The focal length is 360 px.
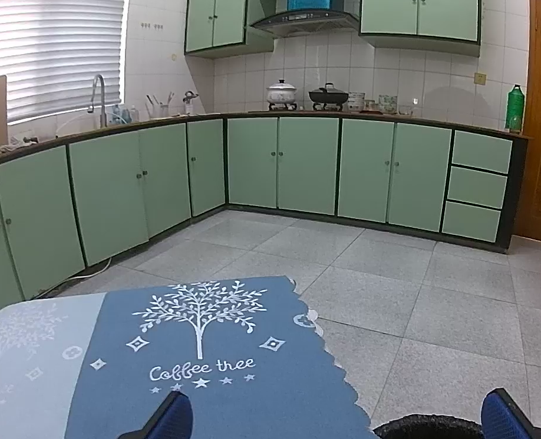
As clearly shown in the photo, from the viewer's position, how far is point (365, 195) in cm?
232.7

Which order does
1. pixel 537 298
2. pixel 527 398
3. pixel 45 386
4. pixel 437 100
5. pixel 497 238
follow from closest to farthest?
pixel 45 386 < pixel 527 398 < pixel 537 298 < pixel 497 238 < pixel 437 100

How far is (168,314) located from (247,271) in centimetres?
130.1

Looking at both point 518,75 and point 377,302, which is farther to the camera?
point 518,75

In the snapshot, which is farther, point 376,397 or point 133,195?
point 133,195

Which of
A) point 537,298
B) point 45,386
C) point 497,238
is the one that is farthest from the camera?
point 497,238

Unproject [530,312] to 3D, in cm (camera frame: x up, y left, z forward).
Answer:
(-38.3, -117.9, 129.5)

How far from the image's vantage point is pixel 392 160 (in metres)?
2.174

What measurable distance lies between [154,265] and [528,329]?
1906mm

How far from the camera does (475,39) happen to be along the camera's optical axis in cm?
179.0

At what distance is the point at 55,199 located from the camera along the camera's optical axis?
1.608 m

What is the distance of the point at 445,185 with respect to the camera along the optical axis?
203.7 cm

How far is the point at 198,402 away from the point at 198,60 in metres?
3.218

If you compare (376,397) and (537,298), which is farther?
(537,298)

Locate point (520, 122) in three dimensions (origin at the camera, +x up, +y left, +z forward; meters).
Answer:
(0.721, -1.551, 1.883)

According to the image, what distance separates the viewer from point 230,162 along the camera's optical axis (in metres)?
2.807

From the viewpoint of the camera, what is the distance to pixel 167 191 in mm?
2316

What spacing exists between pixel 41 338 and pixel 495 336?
145.7 cm

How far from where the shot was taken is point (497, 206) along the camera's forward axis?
1.888 metres

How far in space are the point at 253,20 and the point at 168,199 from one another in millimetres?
1561

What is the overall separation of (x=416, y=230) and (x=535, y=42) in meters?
1.743

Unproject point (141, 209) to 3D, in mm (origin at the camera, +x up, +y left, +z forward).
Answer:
(84, 795, 2128)

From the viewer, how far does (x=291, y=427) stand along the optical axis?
1.011ft
